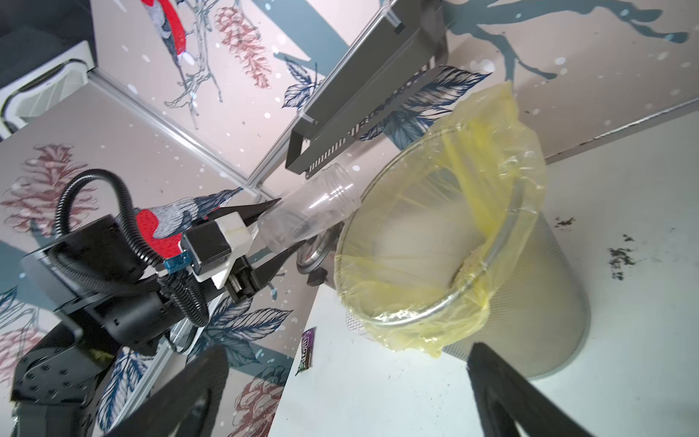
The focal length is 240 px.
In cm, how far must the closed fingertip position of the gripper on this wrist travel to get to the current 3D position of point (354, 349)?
62.1

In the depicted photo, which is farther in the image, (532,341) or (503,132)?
(532,341)

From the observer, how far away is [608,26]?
36.7 centimetres

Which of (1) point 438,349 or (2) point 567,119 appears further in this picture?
(2) point 567,119

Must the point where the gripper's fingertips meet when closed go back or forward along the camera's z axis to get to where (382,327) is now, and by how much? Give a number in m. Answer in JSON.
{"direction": "forward", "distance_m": 0.148}

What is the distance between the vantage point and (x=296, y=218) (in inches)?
11.68

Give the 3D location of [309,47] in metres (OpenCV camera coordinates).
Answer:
(-0.082, -0.339, 0.531)

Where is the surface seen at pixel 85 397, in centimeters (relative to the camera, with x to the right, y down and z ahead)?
(-27.1, 17.5, 25.2)

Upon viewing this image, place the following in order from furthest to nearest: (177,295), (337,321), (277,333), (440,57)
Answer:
(277,333) > (337,321) > (440,57) > (177,295)

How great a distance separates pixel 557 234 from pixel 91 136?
1.181 meters

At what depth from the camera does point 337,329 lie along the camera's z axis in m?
0.745

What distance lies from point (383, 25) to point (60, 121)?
2.981 feet

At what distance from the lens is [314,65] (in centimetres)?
55.8

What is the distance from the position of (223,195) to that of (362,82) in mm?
663

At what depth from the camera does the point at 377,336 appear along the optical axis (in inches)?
10.06

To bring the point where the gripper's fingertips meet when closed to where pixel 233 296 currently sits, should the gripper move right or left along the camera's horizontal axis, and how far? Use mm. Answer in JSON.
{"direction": "left", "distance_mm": 124}

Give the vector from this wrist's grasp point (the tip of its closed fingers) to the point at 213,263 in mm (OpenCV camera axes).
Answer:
(-109, -14, 103)

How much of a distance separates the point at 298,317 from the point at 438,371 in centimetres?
63.1

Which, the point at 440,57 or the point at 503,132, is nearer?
the point at 503,132

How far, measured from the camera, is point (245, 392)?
2.599ft

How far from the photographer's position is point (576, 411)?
1.005 ft

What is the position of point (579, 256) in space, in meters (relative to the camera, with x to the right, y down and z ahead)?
(0.365, 0.061, 0.385)

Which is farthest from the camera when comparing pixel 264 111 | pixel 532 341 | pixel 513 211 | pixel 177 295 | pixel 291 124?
pixel 264 111

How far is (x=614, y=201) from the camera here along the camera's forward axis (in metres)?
0.389

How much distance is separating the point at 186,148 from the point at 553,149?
1069 mm

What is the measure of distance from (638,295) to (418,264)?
285 mm

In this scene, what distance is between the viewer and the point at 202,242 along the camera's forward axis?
0.634 feet
